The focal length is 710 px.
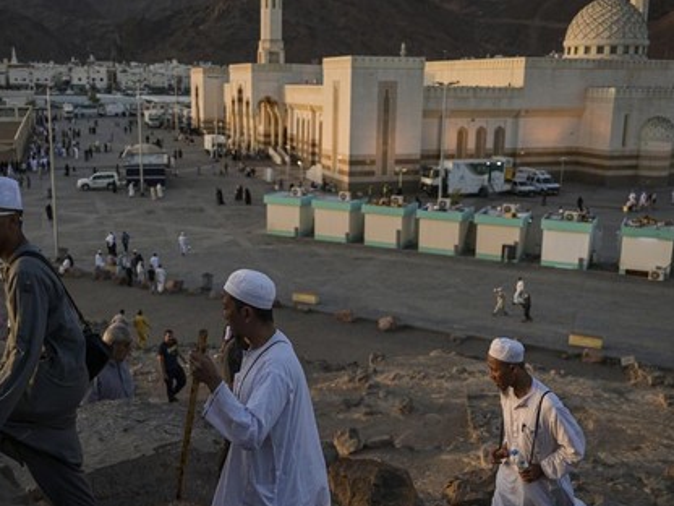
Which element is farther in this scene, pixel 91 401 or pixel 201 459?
pixel 91 401

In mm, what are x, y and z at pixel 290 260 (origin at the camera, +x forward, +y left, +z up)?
(21118, 1389, -215)

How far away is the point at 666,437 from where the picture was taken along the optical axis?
9.63 metres

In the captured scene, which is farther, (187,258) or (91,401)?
(187,258)

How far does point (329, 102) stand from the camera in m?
33.1

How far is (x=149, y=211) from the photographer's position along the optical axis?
2777 cm

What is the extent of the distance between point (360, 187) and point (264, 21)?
73.9 feet

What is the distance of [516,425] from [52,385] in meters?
2.78

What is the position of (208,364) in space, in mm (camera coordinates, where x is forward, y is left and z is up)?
(2847, 522, -449)

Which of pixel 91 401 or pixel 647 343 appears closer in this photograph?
pixel 91 401

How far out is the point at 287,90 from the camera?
4146 centimetres

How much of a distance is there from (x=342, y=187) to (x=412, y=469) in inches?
986

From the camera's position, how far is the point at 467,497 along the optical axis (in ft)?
21.0

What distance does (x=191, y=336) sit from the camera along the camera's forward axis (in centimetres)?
1468

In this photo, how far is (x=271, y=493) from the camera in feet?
10.1

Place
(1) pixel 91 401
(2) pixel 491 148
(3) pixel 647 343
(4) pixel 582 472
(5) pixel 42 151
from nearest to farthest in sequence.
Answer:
(1) pixel 91 401 → (4) pixel 582 472 → (3) pixel 647 343 → (2) pixel 491 148 → (5) pixel 42 151

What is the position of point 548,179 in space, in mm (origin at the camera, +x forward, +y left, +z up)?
(33820, -9768, 3435)

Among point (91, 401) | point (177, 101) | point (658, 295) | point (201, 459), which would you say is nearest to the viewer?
point (201, 459)

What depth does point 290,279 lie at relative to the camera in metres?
19.1

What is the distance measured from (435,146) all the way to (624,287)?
673 inches

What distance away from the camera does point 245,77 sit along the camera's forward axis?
1832 inches

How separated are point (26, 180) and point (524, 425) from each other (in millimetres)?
33656

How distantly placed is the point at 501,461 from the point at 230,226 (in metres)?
21.7
